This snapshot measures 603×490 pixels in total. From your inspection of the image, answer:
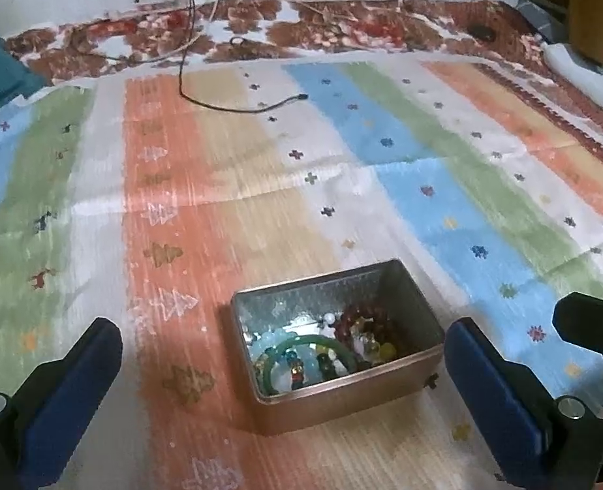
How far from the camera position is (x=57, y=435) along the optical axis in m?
0.07

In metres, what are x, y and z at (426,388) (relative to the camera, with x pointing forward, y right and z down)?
(0.305, 0.103, 0.119)

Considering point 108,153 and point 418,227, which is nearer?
point 418,227

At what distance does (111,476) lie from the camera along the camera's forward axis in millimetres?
223

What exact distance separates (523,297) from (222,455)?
1.075 feet

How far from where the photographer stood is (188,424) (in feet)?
0.87

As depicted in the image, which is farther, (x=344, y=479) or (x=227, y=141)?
(x=227, y=141)

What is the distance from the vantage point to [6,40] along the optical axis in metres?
0.75

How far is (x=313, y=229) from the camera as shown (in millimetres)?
435

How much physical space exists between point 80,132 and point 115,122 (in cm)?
6.0

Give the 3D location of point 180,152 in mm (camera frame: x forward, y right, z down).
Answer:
(519, -165, -125)

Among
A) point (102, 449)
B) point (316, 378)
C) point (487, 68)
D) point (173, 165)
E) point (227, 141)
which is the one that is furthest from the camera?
point (487, 68)

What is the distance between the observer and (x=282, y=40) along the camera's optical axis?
2.811 ft

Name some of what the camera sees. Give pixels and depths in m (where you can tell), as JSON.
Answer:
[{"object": "dark red bead bracelet", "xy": [367, 320]}, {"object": "open rectangular metal tin", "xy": [341, 402], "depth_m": 0.264}, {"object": "green bangle", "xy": [314, 339]}, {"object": "striped cloth", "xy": [211, 186], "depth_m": 0.471}, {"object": "black charging cable", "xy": [232, 110]}]

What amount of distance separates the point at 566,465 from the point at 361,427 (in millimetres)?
247

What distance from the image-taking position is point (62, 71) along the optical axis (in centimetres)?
70.4

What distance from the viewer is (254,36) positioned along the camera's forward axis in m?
0.85

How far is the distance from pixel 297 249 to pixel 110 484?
0.28 m
